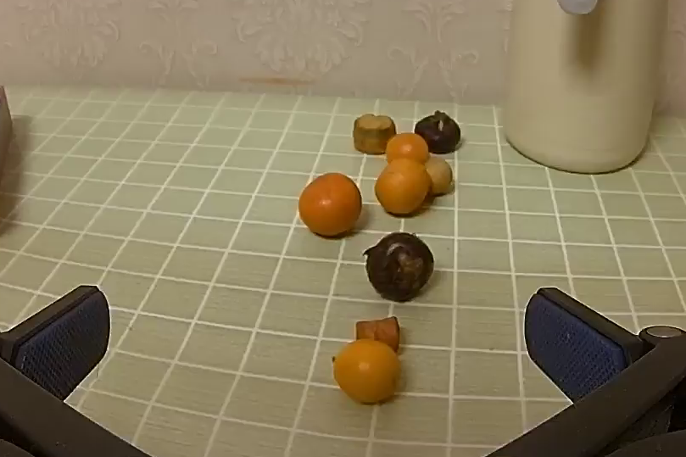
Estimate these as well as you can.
Measured from the camera, the little brown-orange chunk is 326 millimetres away.
The estimated width of the larger orange mandarin is 41 millimetres.
Ranking the larger orange mandarin and the small round orange fruit by depth, the farther comes out as the larger orange mandarin.
Along the camera's viewing axis, the green checked cloth is 476 millimetres out.
